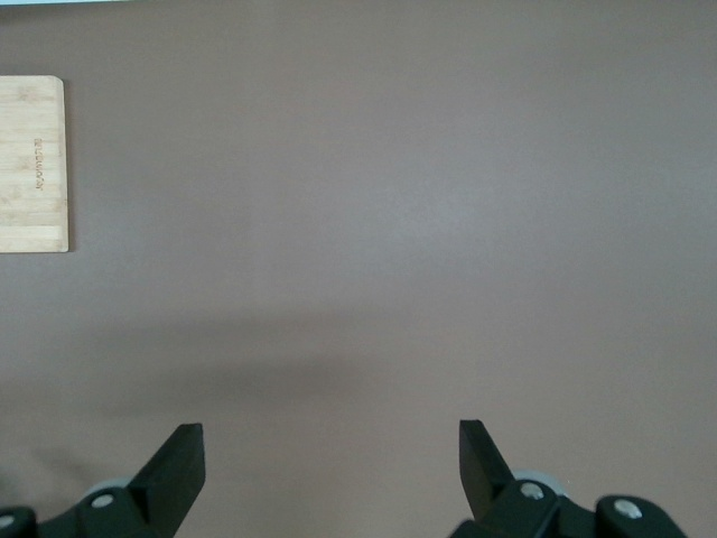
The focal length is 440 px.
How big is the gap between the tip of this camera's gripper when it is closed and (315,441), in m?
0.492

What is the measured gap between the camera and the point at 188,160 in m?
0.602

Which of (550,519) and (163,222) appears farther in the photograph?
(163,222)

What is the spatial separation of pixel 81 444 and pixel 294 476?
0.312m

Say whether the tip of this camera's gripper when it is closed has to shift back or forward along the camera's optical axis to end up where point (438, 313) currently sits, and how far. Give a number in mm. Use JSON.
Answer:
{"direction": "forward", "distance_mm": 443}

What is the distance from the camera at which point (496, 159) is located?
0.597 m

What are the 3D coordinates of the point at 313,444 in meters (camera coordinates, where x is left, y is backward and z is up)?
(0.069, -0.617, -0.248)

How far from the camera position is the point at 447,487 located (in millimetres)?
617

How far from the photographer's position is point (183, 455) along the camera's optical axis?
13.3 centimetres

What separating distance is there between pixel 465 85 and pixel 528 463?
1.765 feet

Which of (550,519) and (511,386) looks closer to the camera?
(550,519)

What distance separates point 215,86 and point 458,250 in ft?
1.333

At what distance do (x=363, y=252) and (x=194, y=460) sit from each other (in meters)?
0.475

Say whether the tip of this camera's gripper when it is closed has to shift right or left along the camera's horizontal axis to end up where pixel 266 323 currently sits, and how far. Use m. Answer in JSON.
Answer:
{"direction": "left", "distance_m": 0.123}

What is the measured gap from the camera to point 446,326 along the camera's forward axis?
608 millimetres

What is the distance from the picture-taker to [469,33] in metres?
0.589

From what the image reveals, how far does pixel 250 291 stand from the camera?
609mm

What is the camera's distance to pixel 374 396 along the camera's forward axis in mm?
613

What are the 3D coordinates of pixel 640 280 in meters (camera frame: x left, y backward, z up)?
(-0.390, -0.601, -0.014)

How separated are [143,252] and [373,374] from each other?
36.7 centimetres

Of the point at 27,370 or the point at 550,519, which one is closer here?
the point at 550,519

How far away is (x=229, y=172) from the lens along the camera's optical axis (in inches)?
23.70

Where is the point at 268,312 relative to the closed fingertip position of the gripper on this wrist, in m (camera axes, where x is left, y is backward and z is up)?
(0.120, -0.446, 0.002)

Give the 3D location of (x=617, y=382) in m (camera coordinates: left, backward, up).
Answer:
(-0.362, -0.608, -0.158)

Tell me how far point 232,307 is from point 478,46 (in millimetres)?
497
